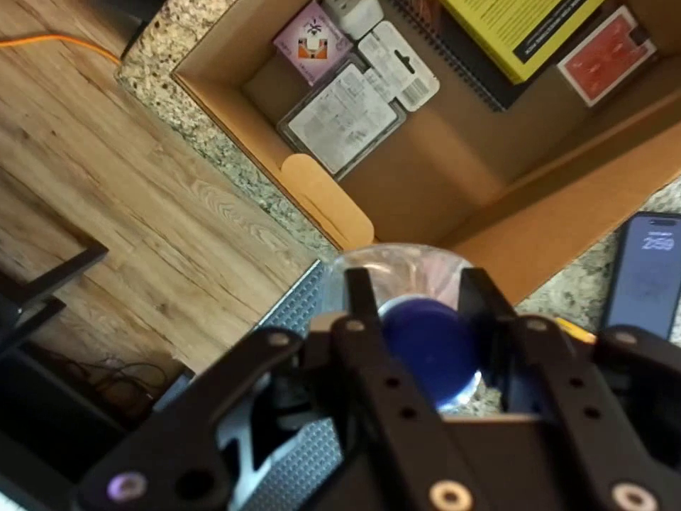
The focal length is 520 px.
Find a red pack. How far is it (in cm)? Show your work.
Position in the image: (606, 56)
Edges: (588, 35), (625, 78)
Size in the image = √((625 − 588)² + (78 − 35)²) = 57 px
True size ≈ 6.6 cm
Distance = focal length × true size ÷ size in the image = 520 × 6.6 ÷ 57 = 60.2 cm
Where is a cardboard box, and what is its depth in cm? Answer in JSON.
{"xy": [578, 219], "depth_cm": 44.9}
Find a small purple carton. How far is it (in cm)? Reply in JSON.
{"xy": [313, 45], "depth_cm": 54.8}
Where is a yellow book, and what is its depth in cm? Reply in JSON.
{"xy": [516, 36], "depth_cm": 56.3}
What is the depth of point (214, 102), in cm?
40.9
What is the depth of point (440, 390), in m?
0.145
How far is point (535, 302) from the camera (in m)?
0.574
